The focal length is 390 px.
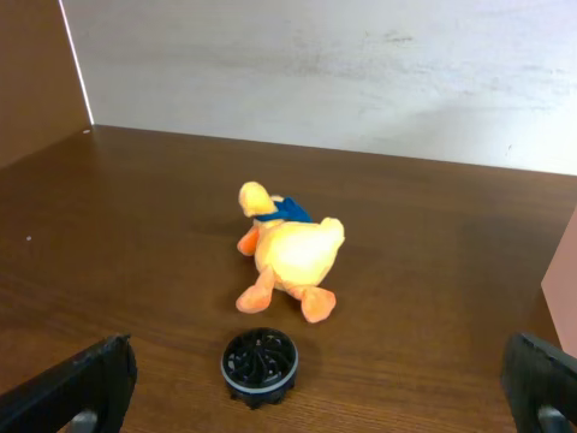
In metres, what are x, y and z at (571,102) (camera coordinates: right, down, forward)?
(0.381, -0.153, 0.491)

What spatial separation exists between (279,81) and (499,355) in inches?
18.46

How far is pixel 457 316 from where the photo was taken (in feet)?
1.053

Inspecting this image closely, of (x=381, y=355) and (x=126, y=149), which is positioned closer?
(x=381, y=355)

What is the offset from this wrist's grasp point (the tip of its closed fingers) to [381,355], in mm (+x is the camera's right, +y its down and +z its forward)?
(64, 72, 197)

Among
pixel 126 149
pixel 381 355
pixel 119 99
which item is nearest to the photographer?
pixel 381 355

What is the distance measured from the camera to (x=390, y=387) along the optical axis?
269 millimetres

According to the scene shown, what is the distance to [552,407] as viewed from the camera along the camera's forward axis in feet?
0.238

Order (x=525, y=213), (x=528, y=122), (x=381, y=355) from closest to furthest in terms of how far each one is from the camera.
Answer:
(x=381, y=355)
(x=525, y=213)
(x=528, y=122)

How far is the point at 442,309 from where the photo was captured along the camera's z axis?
328 mm

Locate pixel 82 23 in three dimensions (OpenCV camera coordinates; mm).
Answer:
(-320, -302, 634)

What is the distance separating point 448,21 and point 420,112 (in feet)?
0.405

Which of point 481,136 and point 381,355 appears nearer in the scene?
point 381,355

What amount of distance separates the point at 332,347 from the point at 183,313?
5.07 inches

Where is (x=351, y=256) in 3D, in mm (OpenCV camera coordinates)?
(65, 41, 393)

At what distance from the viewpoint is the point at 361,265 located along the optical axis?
0.381 meters

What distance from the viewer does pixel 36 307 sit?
347mm

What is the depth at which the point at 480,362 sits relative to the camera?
282 mm

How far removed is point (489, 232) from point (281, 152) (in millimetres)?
325

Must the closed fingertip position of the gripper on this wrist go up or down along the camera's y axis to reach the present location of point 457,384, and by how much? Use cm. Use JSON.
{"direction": "down", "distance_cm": 8.6}

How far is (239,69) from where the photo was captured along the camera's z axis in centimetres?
59.9

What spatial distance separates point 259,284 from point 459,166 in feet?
1.315

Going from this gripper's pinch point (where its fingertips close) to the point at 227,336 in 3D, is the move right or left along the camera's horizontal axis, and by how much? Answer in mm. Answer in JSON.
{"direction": "left", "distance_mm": 54}

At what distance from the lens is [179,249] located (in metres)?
0.411

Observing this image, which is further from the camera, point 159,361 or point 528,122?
point 528,122

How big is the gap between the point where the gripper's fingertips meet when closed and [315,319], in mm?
225

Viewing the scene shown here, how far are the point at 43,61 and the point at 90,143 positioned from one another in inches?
5.25
